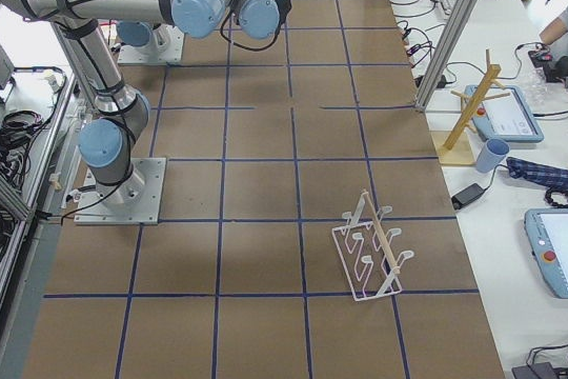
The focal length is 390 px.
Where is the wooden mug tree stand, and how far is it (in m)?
(459, 146), 1.400 m
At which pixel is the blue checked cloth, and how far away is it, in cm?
(549, 176), 131.0 cm
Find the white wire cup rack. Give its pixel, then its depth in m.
(367, 262), 0.947 m
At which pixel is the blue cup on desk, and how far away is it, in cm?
(494, 151), 130.5 cm
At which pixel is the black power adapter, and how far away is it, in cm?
(460, 199), 127.7 cm
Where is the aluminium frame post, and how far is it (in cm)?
(435, 72), 126.8 cm
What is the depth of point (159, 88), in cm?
147.0
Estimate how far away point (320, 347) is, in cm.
99.2
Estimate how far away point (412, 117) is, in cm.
139.3
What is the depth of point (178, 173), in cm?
127.3
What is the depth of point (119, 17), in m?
0.68
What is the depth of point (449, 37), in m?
1.16
